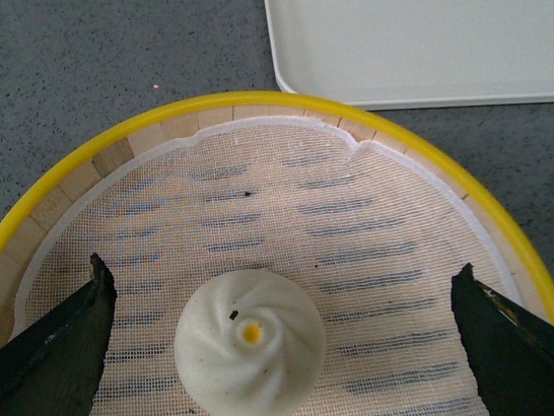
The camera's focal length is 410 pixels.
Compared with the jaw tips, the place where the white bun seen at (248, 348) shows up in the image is lower.
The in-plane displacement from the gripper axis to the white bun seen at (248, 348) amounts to 7 mm to the left and 41 mm down.
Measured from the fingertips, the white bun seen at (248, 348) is 45 mm away.
